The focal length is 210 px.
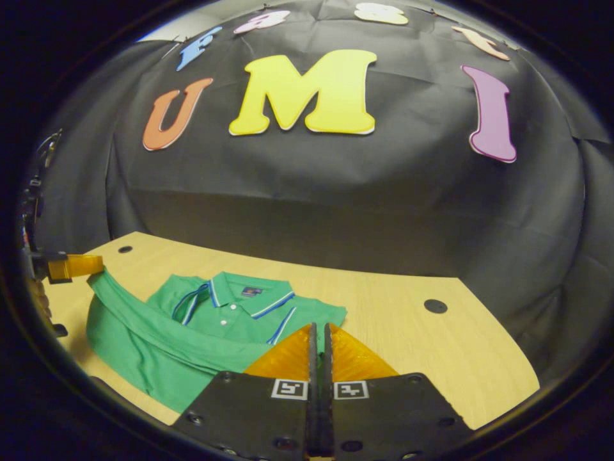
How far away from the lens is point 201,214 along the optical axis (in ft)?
1.652

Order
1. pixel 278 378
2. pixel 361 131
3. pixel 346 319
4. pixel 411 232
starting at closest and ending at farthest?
pixel 278 378 < pixel 346 319 < pixel 361 131 < pixel 411 232

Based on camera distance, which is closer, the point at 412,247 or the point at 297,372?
the point at 297,372

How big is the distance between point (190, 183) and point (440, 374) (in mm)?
692

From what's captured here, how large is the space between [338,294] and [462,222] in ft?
1.108

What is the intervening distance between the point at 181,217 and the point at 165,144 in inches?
10.70

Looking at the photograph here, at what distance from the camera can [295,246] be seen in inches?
19.41

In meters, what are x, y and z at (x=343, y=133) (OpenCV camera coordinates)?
(0.072, -0.230, 0.382)

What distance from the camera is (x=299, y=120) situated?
399mm

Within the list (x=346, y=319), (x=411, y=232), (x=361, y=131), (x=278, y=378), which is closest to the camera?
(x=278, y=378)

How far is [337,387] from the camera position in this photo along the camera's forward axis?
6.0 centimetres

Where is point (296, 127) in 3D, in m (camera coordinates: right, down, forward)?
(-0.027, -0.258, 0.403)

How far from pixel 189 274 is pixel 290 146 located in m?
0.389

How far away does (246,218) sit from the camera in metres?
0.484

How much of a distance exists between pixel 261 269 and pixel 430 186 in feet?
1.421

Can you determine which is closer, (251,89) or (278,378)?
(278,378)

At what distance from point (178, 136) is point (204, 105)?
0.414 feet

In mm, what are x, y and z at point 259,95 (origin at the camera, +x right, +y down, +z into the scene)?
(-129, -386, 405)

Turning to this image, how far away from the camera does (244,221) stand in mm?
489

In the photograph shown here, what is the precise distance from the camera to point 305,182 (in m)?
0.425

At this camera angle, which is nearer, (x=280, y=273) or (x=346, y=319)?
(x=346, y=319)

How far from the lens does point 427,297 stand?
36.8 centimetres

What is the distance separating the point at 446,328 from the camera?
26.0 centimetres
